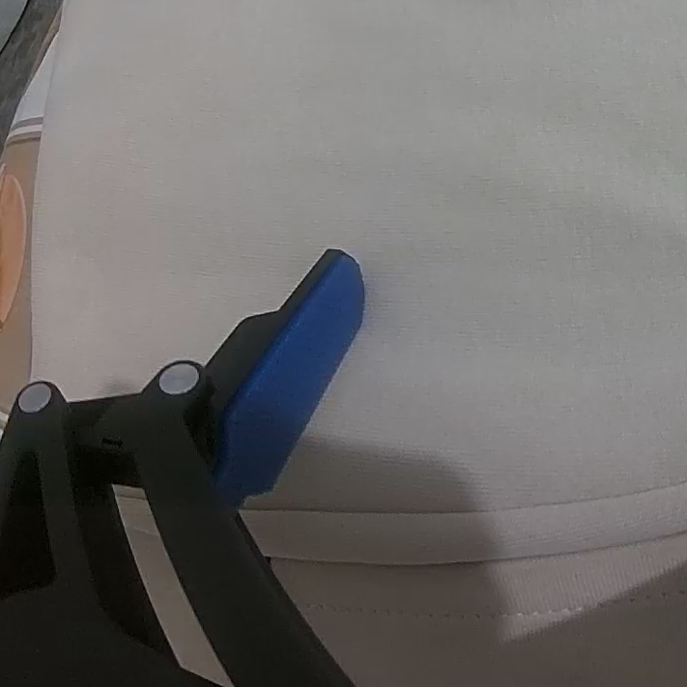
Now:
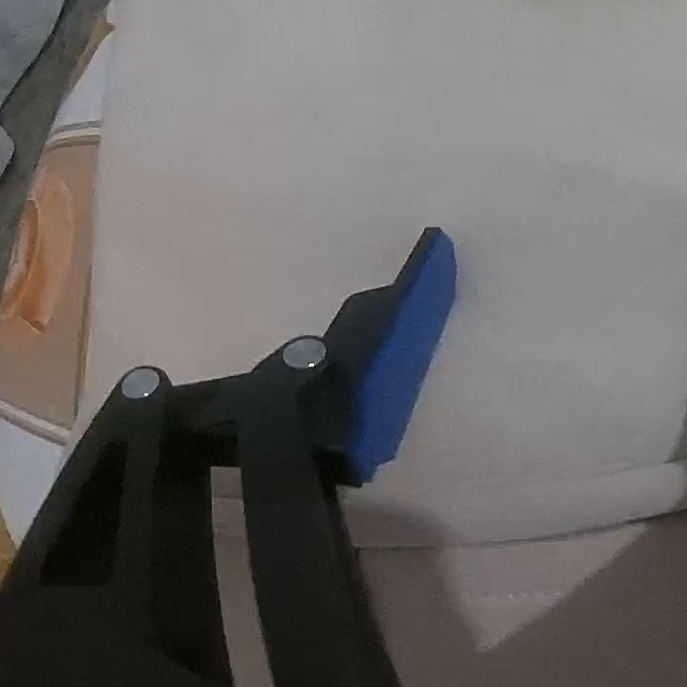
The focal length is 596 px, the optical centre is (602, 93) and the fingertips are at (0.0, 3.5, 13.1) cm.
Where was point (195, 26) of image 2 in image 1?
[127, 20]
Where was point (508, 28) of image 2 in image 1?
[434, 14]
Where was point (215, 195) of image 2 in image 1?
[137, 200]
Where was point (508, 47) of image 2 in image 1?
[433, 36]
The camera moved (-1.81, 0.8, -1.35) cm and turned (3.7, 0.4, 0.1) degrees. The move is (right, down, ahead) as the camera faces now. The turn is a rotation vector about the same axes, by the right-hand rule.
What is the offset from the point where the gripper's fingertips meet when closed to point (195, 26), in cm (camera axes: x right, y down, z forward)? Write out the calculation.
Same point in image 1: (127, 20)
Lens distortion: too large to triangulate
Depth ≈ 14.3 cm
Right of the camera ≈ -11.8 cm
Down from the camera ≈ -1.9 cm
Offset = (right, down, depth) − fingertips = (-11.8, -1.9, 14.3) − (0.0, 3.5, 13.1) = (-11.8, -5.4, 1.2) cm
Would closing now pinch that exact spot? no
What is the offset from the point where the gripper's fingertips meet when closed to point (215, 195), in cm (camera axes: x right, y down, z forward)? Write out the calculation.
Same point in image 1: (137, 200)
Lens distortion: too large to triangulate
Depth ≈ 11.6 cm
Right of the camera ≈ -9.0 cm
Down from the camera ≈ 2.4 cm
Offset = (right, down, depth) − fingertips = (-9.0, 2.4, 11.6) − (0.0, 3.5, 13.1) = (-9.0, -1.1, -1.5) cm
Would closing now pinch that exact spot? no
